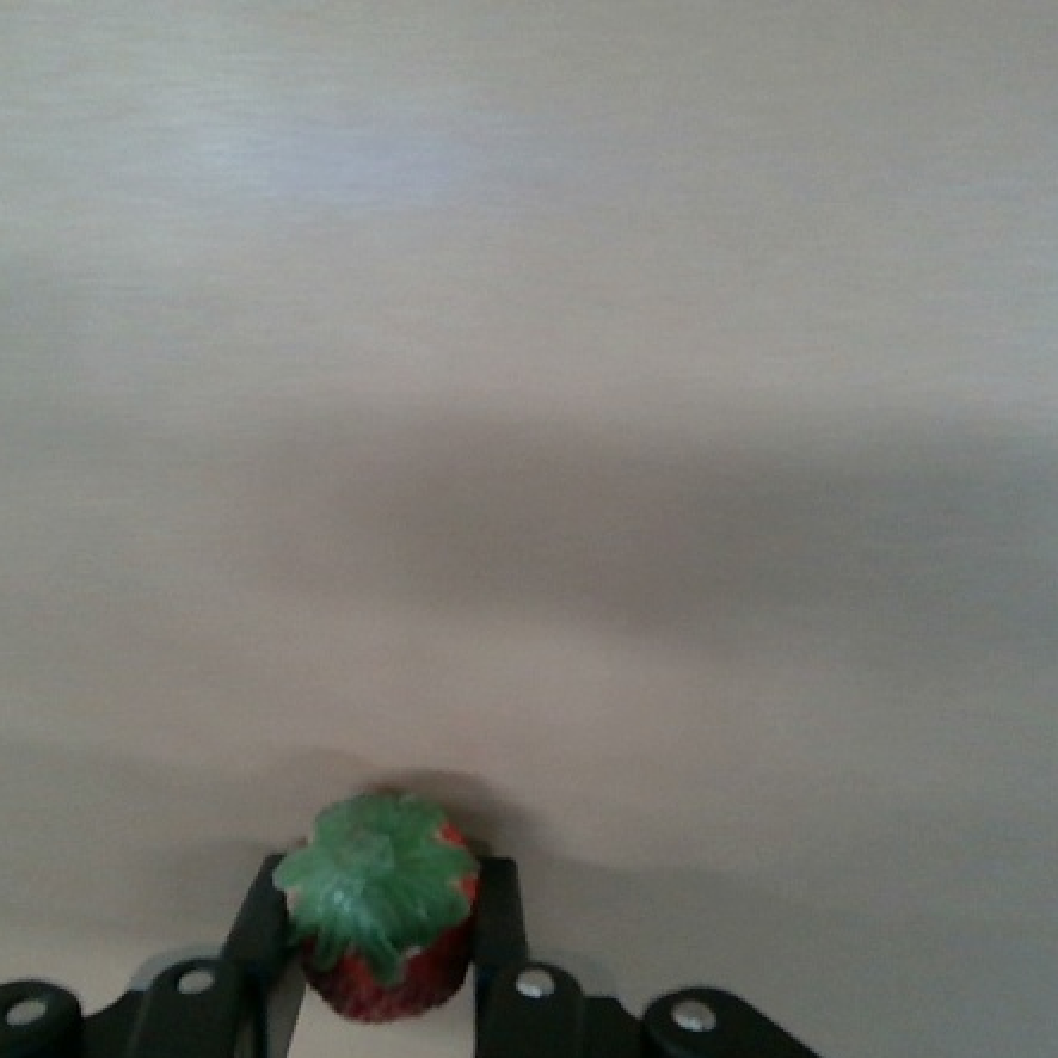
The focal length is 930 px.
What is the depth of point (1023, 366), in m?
0.13
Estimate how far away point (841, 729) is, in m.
0.15
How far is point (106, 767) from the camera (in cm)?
16.3
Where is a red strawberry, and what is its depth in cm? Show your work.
Location: (383, 884)
Opposite edges: (353, 799), (419, 1014)
Apparent span = √((419 − 353)² + (1014 − 799)²) = 225 px
Physical span ≈ 3.3 cm
Depth = focal length × physical span / apparent span = 930 × 3.3 / 225 = 13.6 cm
